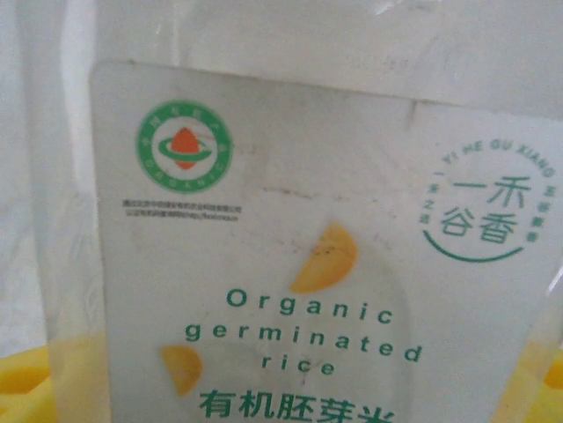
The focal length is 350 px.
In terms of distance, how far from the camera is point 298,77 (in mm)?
151

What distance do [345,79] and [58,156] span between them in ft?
0.46

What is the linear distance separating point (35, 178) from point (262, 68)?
0.404 ft

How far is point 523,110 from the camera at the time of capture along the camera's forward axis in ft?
0.49

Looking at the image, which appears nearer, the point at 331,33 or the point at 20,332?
the point at 331,33

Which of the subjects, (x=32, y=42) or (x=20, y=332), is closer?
(x=32, y=42)

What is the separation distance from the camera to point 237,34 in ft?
0.49

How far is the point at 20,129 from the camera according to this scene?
0.17m

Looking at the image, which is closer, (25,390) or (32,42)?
(25,390)

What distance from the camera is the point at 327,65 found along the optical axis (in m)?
0.15

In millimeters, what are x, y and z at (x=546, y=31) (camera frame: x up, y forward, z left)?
(75, 143, -113)

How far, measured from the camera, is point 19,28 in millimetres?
157

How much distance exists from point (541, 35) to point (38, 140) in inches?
9.07

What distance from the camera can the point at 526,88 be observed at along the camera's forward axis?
0.15m

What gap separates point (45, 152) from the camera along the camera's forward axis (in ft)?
0.55

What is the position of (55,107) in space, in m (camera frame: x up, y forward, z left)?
(0.050, 0.162, 0.105)
